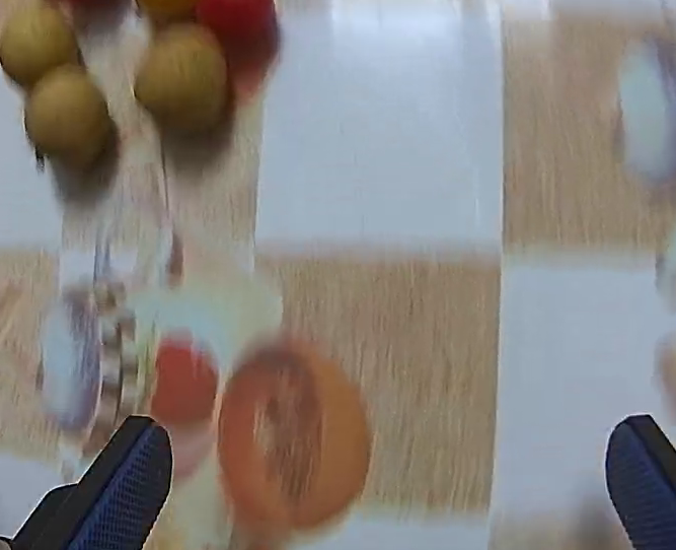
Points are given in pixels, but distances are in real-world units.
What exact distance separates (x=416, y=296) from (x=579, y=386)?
0.047 m

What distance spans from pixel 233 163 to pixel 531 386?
0.097 metres

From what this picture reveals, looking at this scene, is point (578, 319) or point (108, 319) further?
point (108, 319)

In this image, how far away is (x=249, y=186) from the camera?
165 mm

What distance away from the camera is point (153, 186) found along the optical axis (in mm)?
171

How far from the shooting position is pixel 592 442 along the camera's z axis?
0.469 ft

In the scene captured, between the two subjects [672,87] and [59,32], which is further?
[59,32]

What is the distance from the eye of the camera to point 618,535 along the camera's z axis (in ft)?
0.460

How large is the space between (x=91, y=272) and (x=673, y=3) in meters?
0.183

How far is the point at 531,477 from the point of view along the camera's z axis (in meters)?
0.146

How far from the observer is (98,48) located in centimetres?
17.8

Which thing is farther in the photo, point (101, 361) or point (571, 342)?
point (101, 361)

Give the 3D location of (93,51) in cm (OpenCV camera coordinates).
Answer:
(-7.8, -7.0, 17.8)

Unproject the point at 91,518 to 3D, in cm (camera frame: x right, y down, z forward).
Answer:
(-3.7, 3.5, 8.2)

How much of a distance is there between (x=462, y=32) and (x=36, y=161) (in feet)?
0.443

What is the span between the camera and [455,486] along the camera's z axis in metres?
0.150

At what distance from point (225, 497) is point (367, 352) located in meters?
0.057

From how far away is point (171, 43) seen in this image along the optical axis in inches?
5.99

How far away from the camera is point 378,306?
0.512 ft

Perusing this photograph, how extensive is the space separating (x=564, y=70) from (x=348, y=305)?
0.083m

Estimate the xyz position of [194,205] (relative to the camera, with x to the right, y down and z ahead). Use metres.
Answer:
(-0.040, -0.019, 0.168)
